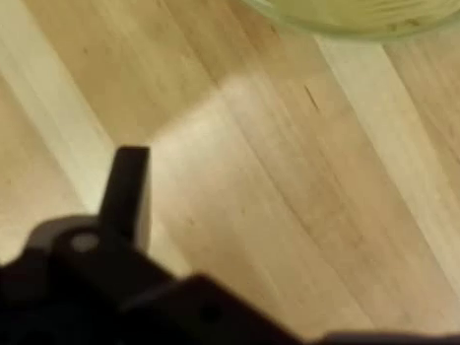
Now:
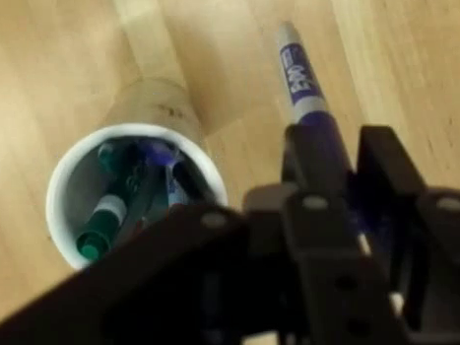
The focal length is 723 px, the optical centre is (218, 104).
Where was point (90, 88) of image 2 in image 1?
out of view
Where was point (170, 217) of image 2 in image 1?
on the gripper
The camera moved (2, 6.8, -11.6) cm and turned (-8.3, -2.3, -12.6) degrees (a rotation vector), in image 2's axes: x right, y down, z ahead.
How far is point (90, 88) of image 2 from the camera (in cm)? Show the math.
Match in image 1: out of view, so can't triangulate
Estimated depth ≈ 48.2 cm
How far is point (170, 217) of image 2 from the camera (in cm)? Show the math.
Match in image 1: it moves with the camera, so can't triangulate
Estimated depth ≈ 12.2 cm
